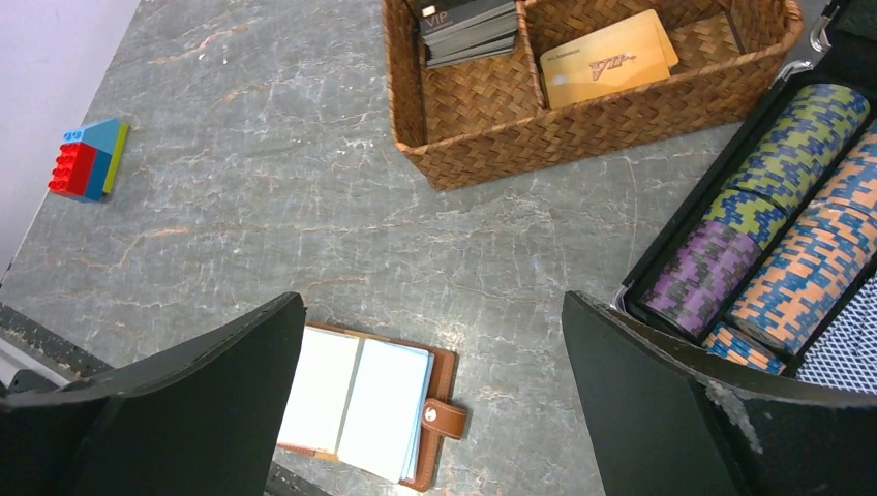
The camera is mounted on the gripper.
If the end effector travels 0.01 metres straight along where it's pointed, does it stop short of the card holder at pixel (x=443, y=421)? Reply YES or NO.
YES
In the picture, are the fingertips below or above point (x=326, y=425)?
above
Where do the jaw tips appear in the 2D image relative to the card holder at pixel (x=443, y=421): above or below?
above
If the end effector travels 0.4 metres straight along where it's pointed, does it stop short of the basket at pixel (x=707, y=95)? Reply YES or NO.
NO
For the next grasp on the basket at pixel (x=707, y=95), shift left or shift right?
right
